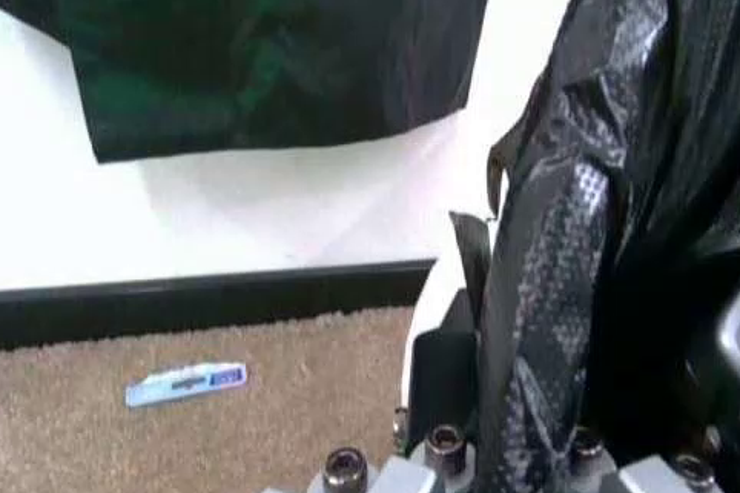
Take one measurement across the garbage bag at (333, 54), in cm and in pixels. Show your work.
Physical size ≈ 28.5 cm
Edges: (72, 54), (475, 54)
Size in the image = 475 - 72 = 403 px
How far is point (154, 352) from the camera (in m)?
0.492
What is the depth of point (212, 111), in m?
0.322
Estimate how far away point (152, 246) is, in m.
0.457
